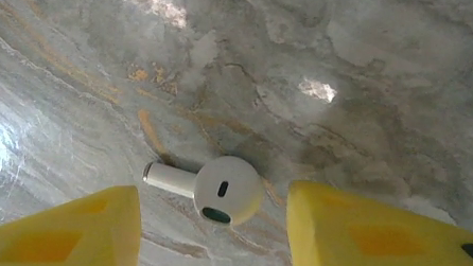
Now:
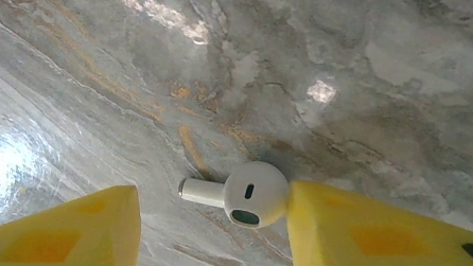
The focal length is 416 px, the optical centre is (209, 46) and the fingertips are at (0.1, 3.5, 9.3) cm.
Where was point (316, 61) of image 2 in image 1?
[276, 41]
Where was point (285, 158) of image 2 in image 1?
[247, 142]
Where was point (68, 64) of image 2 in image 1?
[21, 44]
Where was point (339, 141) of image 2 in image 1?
[301, 125]
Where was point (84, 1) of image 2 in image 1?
out of view
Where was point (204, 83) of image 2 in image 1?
[162, 64]
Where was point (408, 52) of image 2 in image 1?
[371, 31]
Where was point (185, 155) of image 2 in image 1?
[145, 140]
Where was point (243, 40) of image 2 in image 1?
[201, 19]
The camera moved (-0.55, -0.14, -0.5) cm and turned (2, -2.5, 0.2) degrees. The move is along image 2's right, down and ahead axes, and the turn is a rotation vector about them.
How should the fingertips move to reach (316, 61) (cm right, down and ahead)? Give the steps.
Match in image 1: (276, 41)
Lens distortion: small
Without the rotation = (276, 41) rotated by (-2, 2.5, -0.2) degrees = (295, 55)
Disparity in x = 295 − 316 = -21 px
Pixels from centre = 295 − 209 = 86 px
Depth = (focal length × move right − pixels from centre × move ahead) / disparity = (416 × (-0.55) − 86 × (-0.5)) / (-21) = (-228.8 − (-43)) / (-21) = -185.8 / (-21) = 8.8 cm
Right of the camera = (x − centre x) × depth / focal length = (316 − 209) × 8.8 / 416 = 2.3 cm
Down from the camera = (y − centre y) × depth / focal length = (61 − 46) × 8.8 / 416 = 0.3 cm
Offset = (right, down, depth) − fingertips = (2.3, 0.3, 8.8) − (0.1, 3.5, 9.3) = (2.2, -3.2, -0.5) cm
Is that point where the fingertips would close? no
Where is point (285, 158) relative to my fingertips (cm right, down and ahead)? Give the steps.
Match in image 1: (247, 142)
Lens distortion: small
Without the rotation = (247, 142) rotated by (-2, 2.5, -0.2) degrees = (266, 158)
Disparity in x = 266 − 285 = -19 px
Pixels from centre = 266 − 209 = 57 px
Depth = (focal length × move right − pixels from centre × move ahead) / disparity = (416 × (-0.55) − 57 × (-0.5)) / (-19) = (-228.8 − (-28.5)) / (-19) = -200.3 / (-19) = 10.5 cm
Right of the camera = (x − centre x) × depth / focal length = (285 − 209) × 10.5 / 416 = 1.9 cm
Down from the camera = (y − centre y) × depth / focal length = (158 − 46) × 10.5 / 416 = 2.8 cm
Offset = (right, down, depth) − fingertips = (1.9, 2.8, 10.5) − (0.1, 3.5, 9.3) = (1.8, -0.7, 1.2) cm
Is that point where the fingertips would close? maybe
